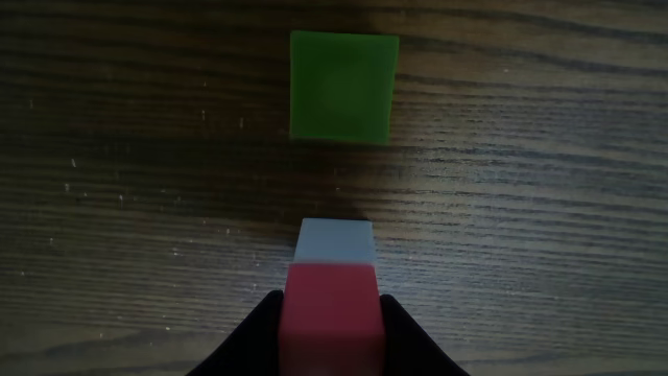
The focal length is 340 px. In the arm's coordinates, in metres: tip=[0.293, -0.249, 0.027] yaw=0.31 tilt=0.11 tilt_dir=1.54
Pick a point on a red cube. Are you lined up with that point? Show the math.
Red cube: pixel (328, 326)
Spot straight below the gripper: (330, 247)
Offset right in the image ≈ 0.000 m
Offset up in the image ≈ 0.011 m, after correcting for the viewing angle (in raw pixels, the point is below the landing spot)
Image right, in the arm's axes = (cos(yaw), sin(yaw)) = (cos(0.31), sin(0.31)) = (0.952, 0.305)
Image up, in the arm's axes = (-sin(yaw), cos(yaw)) = (-0.305, 0.952)
Move = offset right × image right + offset up × image up = 0.000 × (0.952, 0.305) + 0.011 × (-0.305, 0.952) = (-0.003, 0.010) m
New position = tip + move = (0.293, -0.249) + (-0.003, 0.010) = (0.290, -0.239) m
Distance to move = √((-0.003)² + 0.010²) = 0.010 m
Lined up (within 0.02 m)? 0.010 < 0.02, so yes
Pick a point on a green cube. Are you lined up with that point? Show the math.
Green cube: pixel (342, 86)
Spot straight below the gripper: (330, 247)
Offset right in the image ≈ 0.004 m
Offset up in the image ≈ 0.062 m
Image right, in the arm's axes = (cos(yaw), sin(yaw)) = (cos(0.31), sin(0.31)) = (0.952, 0.305)
Image up, in the arm's axes = (-sin(yaw), cos(yaw)) = (-0.305, 0.952)
Move = offset right × image right + offset up × image up = 0.004 × (0.952, 0.305) + 0.062 × (-0.305, 0.952) = (-0.015, 0.060) m
New position = tip + move = (0.293, -0.249) + (-0.015, 0.060) = (0.278, -0.189) m
Distance to move = √((-0.015)² + 0.060²) = 0.062 m
Lined up (within 0.02 m)? 0.062 ≥ 0.02, so no
